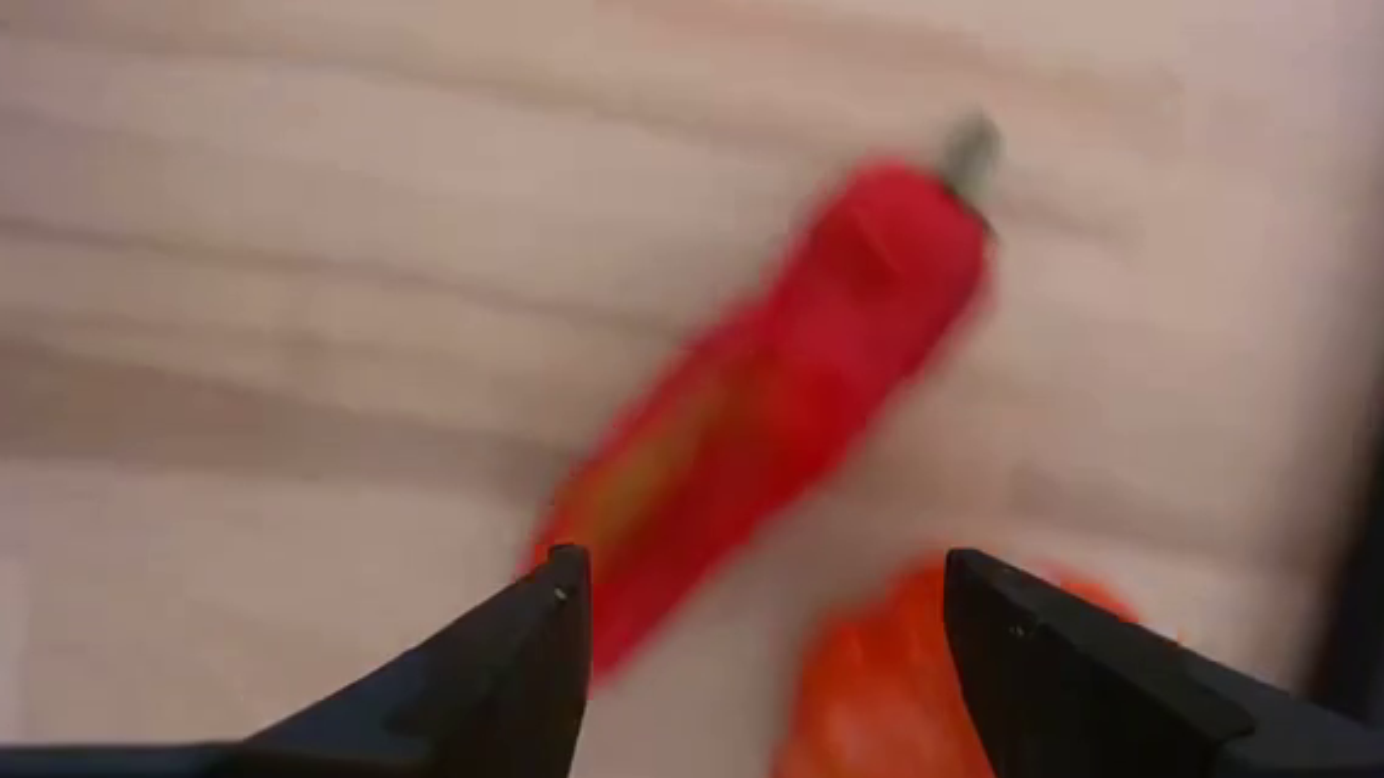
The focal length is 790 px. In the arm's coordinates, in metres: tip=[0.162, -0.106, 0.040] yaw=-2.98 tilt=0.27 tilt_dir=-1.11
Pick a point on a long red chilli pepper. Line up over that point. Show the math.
Long red chilli pepper: pixel (769, 399)
Where the gripper would land: (772, 511)
Offset right in the image ~ 0.000 m
Offset up in the image ~ 0.022 m
Image right, in the arm's axes = (cos(yaw), sin(yaw)) = (cos(-2.98), sin(-2.98)) = (-0.987, -0.161)
Image up, in the arm's axes = (-sin(yaw), cos(yaw)) = (0.161, -0.987)
Move = offset right * image right + offset up * image up = 0.000 * (-0.987, -0.161) + 0.022 * (0.161, -0.987) = (0.004, -0.022) m
Goal = tip + move = (0.162, -0.106) + (0.004, -0.022) = (0.166, -0.128) m
Distance to move = sqrt(0.004**2 + (-0.022)**2) = 0.022 m
Lined up before the move (within 0.02 m)? 0.022 >= 0.02, so no
